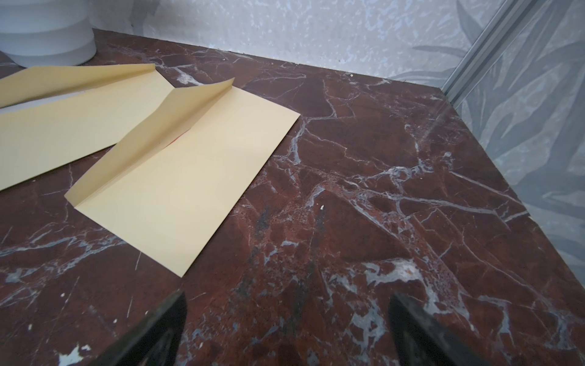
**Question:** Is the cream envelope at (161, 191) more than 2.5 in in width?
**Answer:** yes

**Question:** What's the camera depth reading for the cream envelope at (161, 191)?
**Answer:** ~7.4 in

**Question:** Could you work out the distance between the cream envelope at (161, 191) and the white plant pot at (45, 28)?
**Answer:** ~9.3 in

